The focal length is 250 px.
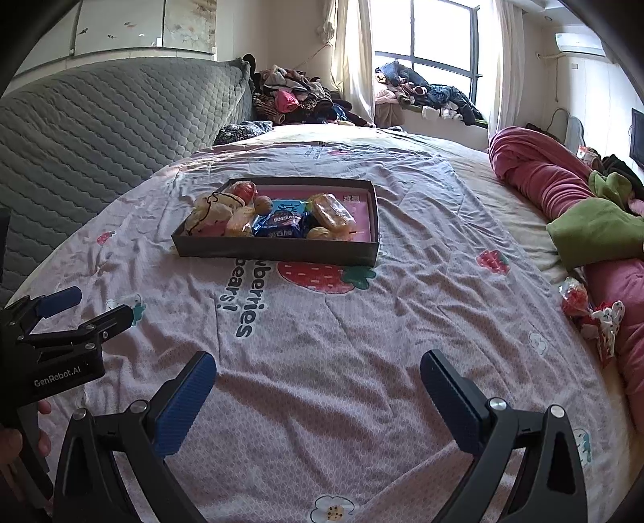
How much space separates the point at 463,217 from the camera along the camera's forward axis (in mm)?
418

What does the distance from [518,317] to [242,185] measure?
46.8cm

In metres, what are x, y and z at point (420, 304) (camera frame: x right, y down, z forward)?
(0.108, 0.025, 0.250)

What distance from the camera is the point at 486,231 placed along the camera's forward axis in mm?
382

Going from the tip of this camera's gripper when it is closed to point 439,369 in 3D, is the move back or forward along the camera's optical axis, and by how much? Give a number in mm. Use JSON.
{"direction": "back", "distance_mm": 35}

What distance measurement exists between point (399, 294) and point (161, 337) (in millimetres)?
262

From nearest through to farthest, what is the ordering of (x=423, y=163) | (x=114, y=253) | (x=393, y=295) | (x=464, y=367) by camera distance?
(x=464, y=367) < (x=393, y=295) < (x=114, y=253) < (x=423, y=163)

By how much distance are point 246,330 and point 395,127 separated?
252.7 centimetres

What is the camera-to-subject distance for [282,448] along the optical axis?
140mm

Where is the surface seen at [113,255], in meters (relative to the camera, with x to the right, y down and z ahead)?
(-0.368, -0.047, 0.326)

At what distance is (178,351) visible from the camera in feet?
0.660

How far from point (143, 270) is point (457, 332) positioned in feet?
1.363

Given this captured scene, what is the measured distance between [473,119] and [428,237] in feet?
9.253

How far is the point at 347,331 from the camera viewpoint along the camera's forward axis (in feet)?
0.735

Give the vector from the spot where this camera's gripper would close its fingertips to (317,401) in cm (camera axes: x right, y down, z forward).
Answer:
(-0.3, 5.3, 4.0)

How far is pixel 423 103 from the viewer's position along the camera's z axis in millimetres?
2029

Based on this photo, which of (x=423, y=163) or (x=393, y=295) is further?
(x=423, y=163)

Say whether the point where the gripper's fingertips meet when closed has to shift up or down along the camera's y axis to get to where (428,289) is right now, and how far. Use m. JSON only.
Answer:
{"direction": "up", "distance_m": 0.027}

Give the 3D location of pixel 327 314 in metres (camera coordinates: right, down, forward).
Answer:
(0.008, 0.033, 0.242)

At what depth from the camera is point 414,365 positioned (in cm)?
19.2

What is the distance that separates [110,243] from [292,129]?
1281 mm

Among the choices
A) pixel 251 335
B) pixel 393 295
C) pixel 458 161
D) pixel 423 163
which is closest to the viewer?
pixel 251 335

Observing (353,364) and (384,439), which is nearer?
(384,439)

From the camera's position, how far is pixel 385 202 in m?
0.440

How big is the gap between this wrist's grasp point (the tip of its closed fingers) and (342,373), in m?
0.073

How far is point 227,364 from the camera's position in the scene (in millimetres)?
195

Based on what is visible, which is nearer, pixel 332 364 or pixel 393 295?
pixel 332 364
